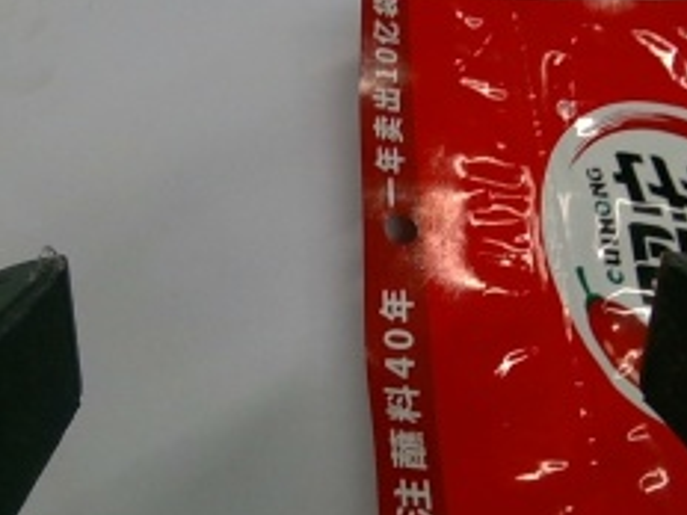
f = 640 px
(1) Distance of the glossy red plastic seasoning pouch at pixel column 614, row 321 from the lens (cm)? Spell it out.
Solution: Fifteen centimetres
(2) How far does the camera sit from point column 199, row 63 (cm)? Spell it out.
Solution: Nineteen centimetres
(3) What distance separates point column 131, row 365 from the camera (cm)? Spell it out.
Solution: Fifteen centimetres
(4) Tell me the distance between the camera and point column 578, row 338. Answer in cm. Spell it out.
Solution: Fourteen centimetres
(5) Is point column 626, row 39 set back farther from the camera than point column 368, row 492? Answer yes or no.
Solution: Yes
